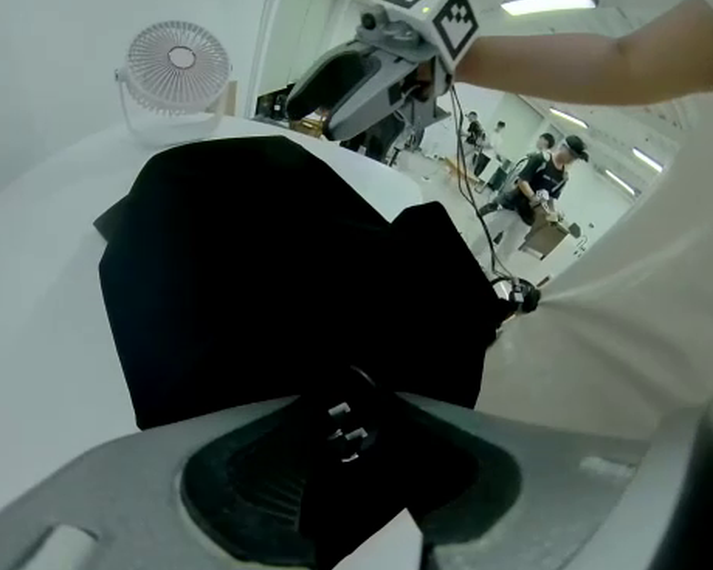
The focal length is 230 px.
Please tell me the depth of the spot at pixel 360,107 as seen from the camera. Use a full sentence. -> The z-distance from the camera to the spot at pixel 360,107 is 6.5 inches.
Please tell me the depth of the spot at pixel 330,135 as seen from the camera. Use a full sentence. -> The z-distance from the camera to the spot at pixel 330,135 is 7.0 inches.
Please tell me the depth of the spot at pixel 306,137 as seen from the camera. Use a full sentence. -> The z-distance from the camera to the spot at pixel 306,137 is 16.7 inches.
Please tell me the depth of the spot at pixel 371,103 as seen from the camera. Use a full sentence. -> The z-distance from the camera to the spot at pixel 371,103 is 6.5 inches.
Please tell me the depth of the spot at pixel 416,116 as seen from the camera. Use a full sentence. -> The z-distance from the camera to the spot at pixel 416,116 is 9.0 inches.
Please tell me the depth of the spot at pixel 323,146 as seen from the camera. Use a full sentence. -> The z-distance from the camera to the spot at pixel 323,146 is 16.2 inches.
